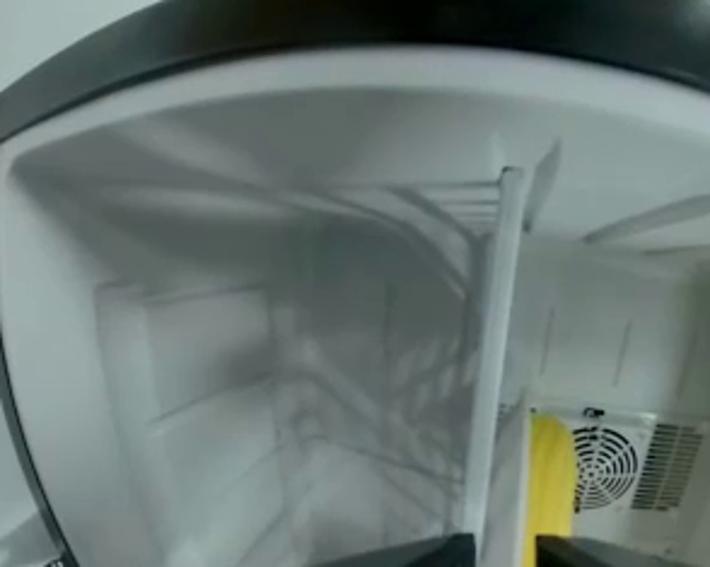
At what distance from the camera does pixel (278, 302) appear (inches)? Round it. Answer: Maybe 11 in.
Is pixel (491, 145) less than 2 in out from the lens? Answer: No.
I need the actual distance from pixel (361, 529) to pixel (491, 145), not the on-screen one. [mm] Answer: That's roughly 353 mm.
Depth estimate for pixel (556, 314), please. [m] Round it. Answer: About 0.23 m.
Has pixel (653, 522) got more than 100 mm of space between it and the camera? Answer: Yes.
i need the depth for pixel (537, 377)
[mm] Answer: 237 mm or so.
